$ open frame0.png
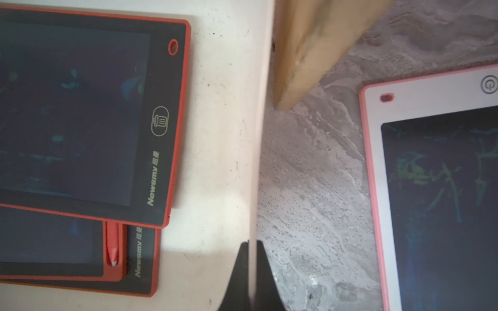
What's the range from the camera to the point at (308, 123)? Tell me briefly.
Roughly 14.2 cm.
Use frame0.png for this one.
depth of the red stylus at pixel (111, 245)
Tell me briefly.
Somewhere near 13.1 cm.
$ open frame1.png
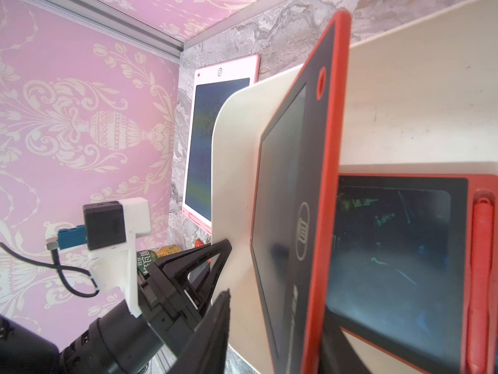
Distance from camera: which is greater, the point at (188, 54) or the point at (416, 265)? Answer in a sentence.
The point at (188, 54) is the farther one.
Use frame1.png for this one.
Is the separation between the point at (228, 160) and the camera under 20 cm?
No.
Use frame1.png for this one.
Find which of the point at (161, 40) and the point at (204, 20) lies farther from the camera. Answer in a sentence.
The more distant is the point at (161, 40).
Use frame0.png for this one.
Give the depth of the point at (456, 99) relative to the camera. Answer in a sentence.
It's about 13.5 cm away.
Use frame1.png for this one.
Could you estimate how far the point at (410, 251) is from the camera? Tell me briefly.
About 16.0 cm.
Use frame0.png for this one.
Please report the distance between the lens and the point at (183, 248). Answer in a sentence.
The depth is 13.6 cm.
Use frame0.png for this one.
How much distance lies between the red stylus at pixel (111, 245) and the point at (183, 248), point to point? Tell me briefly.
Around 5.2 cm, point to point.
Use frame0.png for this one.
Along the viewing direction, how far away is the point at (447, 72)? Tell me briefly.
Approximately 13.3 cm.
